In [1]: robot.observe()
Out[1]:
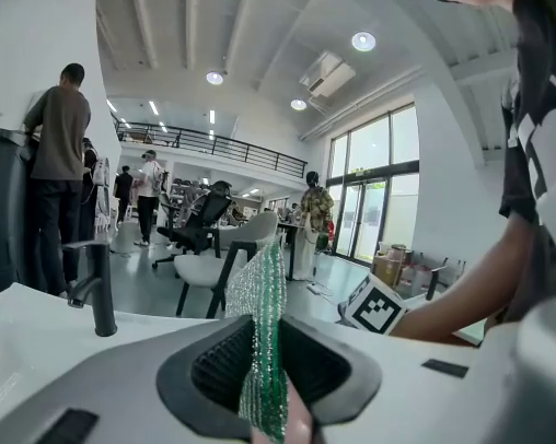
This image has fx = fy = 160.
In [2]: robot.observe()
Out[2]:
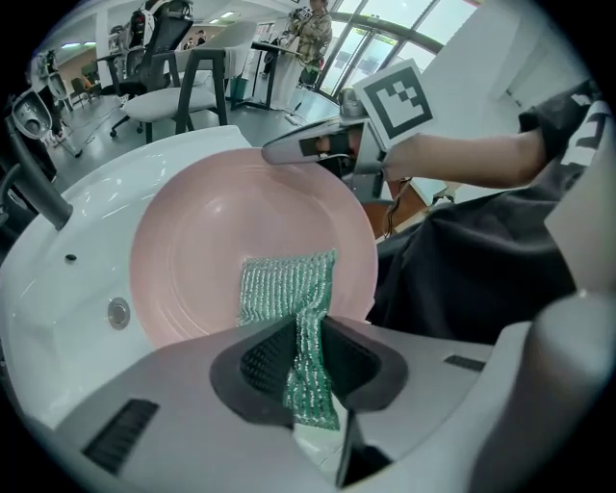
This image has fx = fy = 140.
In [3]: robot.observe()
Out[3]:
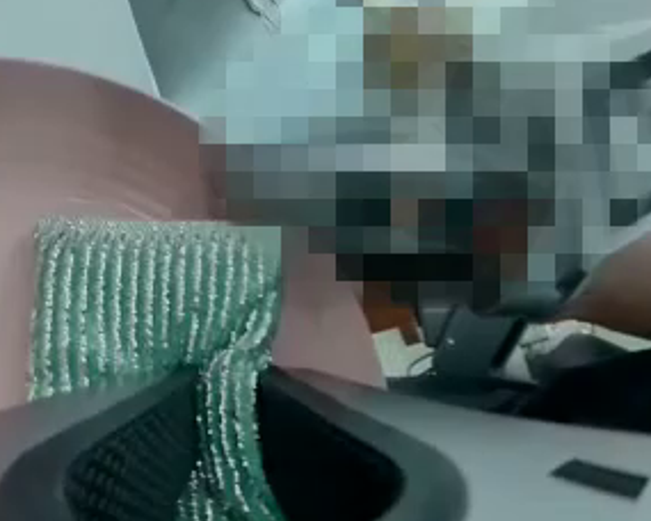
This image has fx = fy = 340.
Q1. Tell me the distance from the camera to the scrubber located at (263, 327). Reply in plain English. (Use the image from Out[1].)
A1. The scrubber located at (263, 327) is at a depth of 0.09 m.

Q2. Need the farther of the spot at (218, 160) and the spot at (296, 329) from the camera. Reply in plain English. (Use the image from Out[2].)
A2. Of the spot at (218, 160) and the spot at (296, 329), the more distant from the viewpoint is the spot at (218, 160).

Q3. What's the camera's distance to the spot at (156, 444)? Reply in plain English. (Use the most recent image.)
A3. The spot at (156, 444) appears at a camera distance of 0.08 m.

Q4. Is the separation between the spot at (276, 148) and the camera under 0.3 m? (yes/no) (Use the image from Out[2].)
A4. Yes.

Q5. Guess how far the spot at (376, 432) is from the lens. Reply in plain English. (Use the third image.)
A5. The spot at (376, 432) is at a depth of 0.08 m.

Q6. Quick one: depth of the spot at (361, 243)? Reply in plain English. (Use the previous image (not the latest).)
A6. The depth at the spot at (361, 243) is 0.16 m.

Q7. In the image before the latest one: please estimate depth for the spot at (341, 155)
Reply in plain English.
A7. The estimated depth of the spot at (341, 155) from the camera is 0.14 m.

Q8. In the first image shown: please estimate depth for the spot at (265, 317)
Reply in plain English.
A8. From the lens, the spot at (265, 317) is about 0.09 m away.

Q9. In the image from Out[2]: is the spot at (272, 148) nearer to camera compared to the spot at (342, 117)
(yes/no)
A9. No.

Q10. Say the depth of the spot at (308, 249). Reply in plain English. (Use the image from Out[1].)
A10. The distance between the lens and the spot at (308, 249) is 2.26 m.

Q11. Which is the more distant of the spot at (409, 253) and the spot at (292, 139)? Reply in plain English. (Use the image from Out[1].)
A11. Measured from the camera, the farther of the spot at (409, 253) and the spot at (292, 139) is the spot at (292, 139).

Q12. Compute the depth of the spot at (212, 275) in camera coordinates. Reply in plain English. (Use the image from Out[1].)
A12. The spot at (212, 275) sits 0.69 m from the camera.

